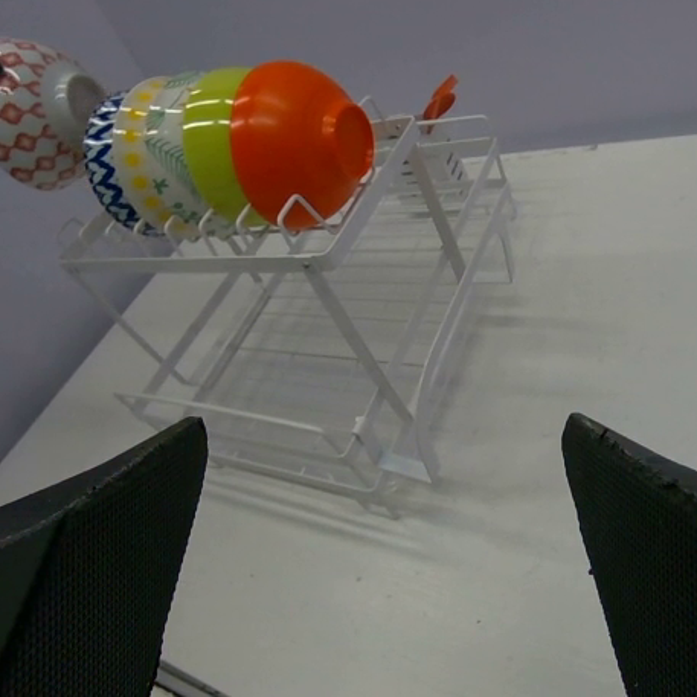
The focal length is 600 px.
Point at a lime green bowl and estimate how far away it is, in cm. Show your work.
Position in the image: (211, 101)
Edge pixels: (215, 212), (216, 70)
Apparent span = sqrt((216 - 215)^2 + (212 - 70)^2) = 142 px
True span ≈ 9.3 cm
Depth = focal length * true span / apparent span = 600 * 9.3 / 142 = 39.3 cm
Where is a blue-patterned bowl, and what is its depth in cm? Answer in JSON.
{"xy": [98, 141], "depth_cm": 43.4}
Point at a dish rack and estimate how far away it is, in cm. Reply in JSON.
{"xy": [314, 354], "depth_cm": 69.1}
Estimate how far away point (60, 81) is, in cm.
43.1
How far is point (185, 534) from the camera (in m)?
0.13
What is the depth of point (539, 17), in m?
0.69
